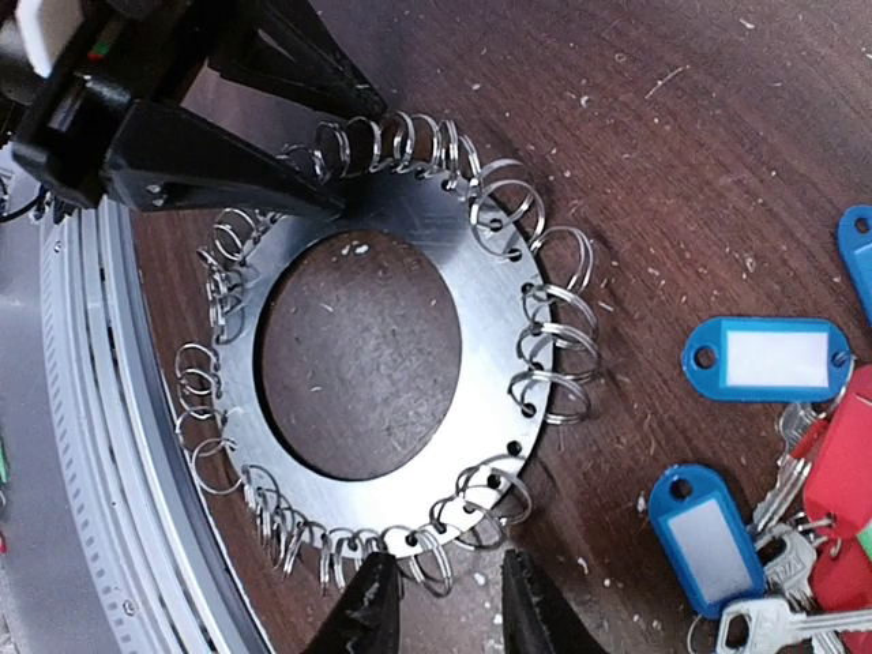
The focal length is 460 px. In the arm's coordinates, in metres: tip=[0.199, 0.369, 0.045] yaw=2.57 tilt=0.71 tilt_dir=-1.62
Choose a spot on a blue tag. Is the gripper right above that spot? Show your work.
Blue tag: at (695, 517)
Where the gripper would land: (498, 532)
Error right in the picture ≈ 0.055 m
Error up in the picture ≈ 0.005 m
Picture right, in the arm's axes = (cos(yaw), sin(yaw)) = (cos(2.57), sin(2.57)) = (-0.841, 0.541)
Picture up, in the arm's axes = (-sin(yaw), cos(yaw)) = (-0.541, -0.841)
Move = error right × picture right + error up × picture up = 0.055 × (-0.841, 0.541) + 0.005 × (-0.541, -0.841) = (-0.049, 0.026) m
New position = tip + move = (0.199, 0.369) + (-0.049, 0.026) = (0.150, 0.395) m
Distance to move = √((-0.049)² + 0.026²) = 0.055 m
Lined up (within 0.02 m)? 0.055 ≥ 0.02, so no
